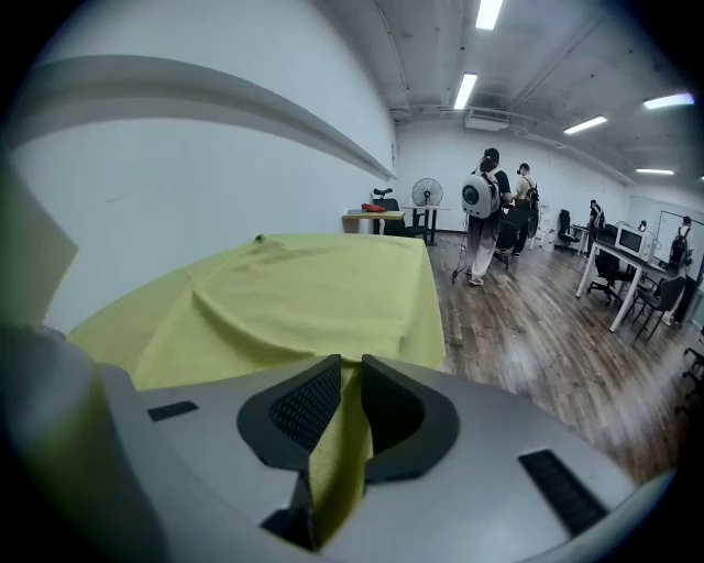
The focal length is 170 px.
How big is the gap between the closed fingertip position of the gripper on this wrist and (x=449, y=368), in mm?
1033

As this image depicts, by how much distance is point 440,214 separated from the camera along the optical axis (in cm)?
406.5

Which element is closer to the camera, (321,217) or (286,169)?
(286,169)

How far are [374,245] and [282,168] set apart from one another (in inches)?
36.74

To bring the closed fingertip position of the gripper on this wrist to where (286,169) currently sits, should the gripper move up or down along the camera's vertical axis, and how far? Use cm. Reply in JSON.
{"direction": "up", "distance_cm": 74.0}

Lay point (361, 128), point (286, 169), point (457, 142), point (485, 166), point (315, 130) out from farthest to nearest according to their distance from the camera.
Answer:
point (457, 142) > point (361, 128) > point (485, 166) > point (315, 130) > point (286, 169)

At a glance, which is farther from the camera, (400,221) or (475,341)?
(400,221)

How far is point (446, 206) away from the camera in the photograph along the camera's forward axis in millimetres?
3928

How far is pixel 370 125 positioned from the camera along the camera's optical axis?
5.912ft

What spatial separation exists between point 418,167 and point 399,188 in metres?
0.765

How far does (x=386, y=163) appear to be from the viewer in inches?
110.51

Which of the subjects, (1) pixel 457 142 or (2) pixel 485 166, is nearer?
(2) pixel 485 166

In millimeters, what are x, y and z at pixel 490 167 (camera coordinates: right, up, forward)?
(1331, 1065, 1181)

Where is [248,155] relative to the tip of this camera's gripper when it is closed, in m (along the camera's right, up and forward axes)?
(-0.540, 0.674, 0.550)

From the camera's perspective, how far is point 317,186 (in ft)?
4.115

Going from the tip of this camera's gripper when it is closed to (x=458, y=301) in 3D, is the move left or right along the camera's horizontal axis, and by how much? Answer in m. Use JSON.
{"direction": "right", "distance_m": 0.975}

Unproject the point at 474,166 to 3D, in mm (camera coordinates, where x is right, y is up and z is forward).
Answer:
(3108, 2833, 3268)

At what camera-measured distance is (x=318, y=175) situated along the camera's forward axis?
124.3 centimetres

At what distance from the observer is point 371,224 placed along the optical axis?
2.741m

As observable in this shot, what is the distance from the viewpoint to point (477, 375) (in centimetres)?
73.4

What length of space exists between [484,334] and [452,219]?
3962 millimetres

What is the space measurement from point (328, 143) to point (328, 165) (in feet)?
0.716

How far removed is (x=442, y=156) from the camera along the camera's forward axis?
137.30 inches

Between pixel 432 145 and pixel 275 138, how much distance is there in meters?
4.533

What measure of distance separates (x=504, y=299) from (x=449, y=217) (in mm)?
3416

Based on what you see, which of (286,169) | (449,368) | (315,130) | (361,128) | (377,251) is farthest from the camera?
(361,128)

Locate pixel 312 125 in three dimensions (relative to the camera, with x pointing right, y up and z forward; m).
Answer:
(-0.311, 1.128, 0.974)
